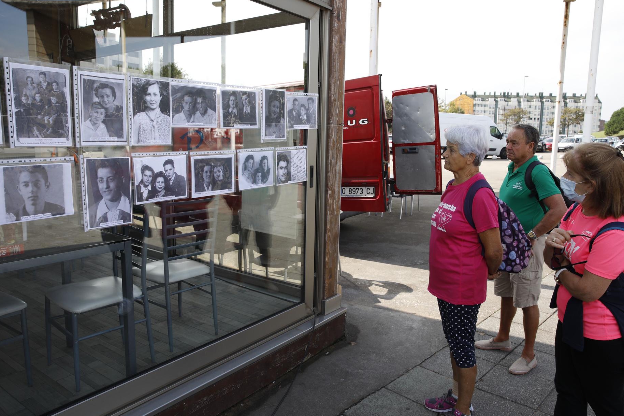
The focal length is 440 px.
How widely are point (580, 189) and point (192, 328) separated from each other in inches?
88.2

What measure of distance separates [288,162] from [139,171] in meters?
1.09

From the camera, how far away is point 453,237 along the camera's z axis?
223 cm

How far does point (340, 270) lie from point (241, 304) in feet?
8.22

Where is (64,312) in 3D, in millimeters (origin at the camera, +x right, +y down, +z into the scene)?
(-1319, 558, 2340)

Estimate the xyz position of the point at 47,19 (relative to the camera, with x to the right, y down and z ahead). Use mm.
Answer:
(-1067, -758, 1771)

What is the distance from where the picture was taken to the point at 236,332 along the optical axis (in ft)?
8.85

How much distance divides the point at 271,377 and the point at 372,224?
587cm

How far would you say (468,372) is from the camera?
2.31 meters

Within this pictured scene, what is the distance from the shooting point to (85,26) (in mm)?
1918

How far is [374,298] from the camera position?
4.52m

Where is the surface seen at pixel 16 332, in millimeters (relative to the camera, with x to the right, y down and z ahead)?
(-1487, 625, 2211)

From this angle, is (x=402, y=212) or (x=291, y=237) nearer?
(x=291, y=237)

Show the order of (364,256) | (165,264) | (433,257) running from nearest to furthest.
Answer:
(433,257) → (165,264) → (364,256)

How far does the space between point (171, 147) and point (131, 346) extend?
3.67ft

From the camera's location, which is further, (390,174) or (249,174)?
(390,174)

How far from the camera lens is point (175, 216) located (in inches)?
102

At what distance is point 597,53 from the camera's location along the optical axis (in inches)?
334

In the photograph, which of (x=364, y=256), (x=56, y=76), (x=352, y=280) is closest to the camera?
(x=56, y=76)

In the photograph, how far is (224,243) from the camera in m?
3.10

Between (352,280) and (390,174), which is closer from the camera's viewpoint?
(352,280)

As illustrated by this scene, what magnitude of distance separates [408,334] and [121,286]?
2.31 m

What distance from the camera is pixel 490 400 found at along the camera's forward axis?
2693 mm
